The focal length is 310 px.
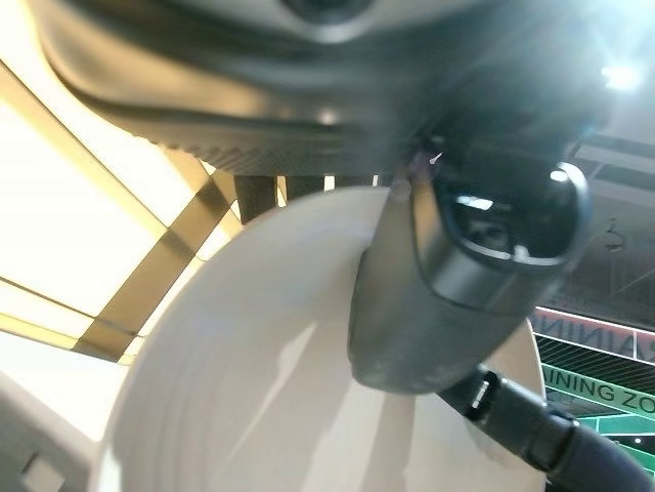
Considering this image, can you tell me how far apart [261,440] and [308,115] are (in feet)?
0.259

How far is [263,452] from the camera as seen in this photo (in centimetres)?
7.3

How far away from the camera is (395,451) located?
3.64 inches

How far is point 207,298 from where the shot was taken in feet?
0.201

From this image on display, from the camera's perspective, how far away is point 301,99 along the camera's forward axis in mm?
74

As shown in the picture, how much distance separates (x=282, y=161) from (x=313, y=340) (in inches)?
1.82

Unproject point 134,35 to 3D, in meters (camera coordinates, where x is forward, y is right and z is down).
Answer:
(0.065, -0.044, -0.048)

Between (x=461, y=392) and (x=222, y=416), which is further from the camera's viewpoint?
(x=461, y=392)

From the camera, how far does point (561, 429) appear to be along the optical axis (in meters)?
0.086

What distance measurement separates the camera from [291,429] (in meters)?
0.079

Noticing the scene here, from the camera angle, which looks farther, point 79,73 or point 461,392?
point 461,392

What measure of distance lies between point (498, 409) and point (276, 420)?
0.063 metres

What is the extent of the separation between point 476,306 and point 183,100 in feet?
0.256

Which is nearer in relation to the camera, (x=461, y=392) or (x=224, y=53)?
(x=224, y=53)

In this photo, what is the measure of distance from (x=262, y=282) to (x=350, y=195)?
0.093ft

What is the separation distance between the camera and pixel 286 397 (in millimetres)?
80

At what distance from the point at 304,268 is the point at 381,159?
0.102ft

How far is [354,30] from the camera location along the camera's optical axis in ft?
0.202

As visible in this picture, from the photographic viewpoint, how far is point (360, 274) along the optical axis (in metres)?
0.076

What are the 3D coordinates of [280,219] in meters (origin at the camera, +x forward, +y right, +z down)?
(0.069, -0.014, -0.009)

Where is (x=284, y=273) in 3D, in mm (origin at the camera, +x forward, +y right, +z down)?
(73, -14, 3)
